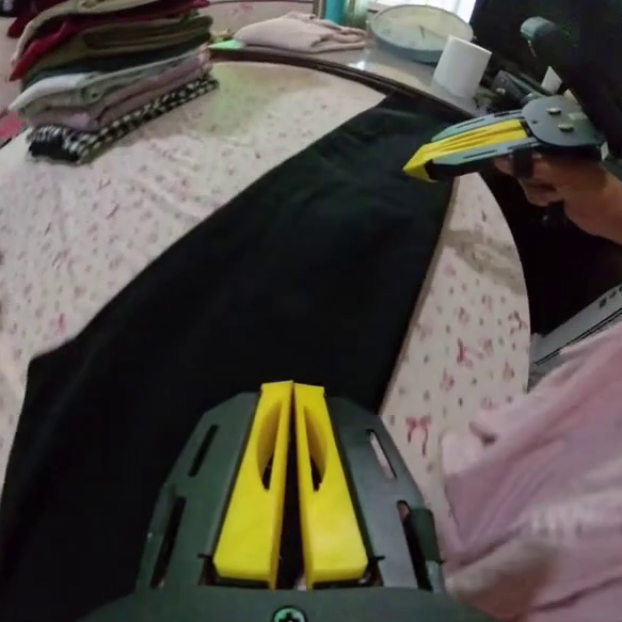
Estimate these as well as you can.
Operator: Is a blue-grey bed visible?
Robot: No.
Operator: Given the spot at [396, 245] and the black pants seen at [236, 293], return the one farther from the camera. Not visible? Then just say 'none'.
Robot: The spot at [396, 245].
